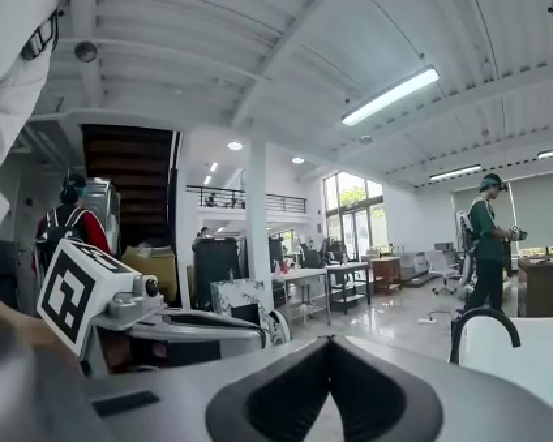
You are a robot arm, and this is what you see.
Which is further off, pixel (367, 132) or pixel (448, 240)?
Pixel (448, 240).
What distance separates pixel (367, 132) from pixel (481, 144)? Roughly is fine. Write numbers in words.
Two hundred sixty centimetres.
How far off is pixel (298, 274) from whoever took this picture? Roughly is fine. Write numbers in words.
Two hundred seventy-five centimetres.
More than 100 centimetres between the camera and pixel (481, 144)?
Yes.
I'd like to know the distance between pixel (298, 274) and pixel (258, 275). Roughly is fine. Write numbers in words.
Fifty-six centimetres.
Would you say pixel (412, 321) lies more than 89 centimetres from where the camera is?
Yes.
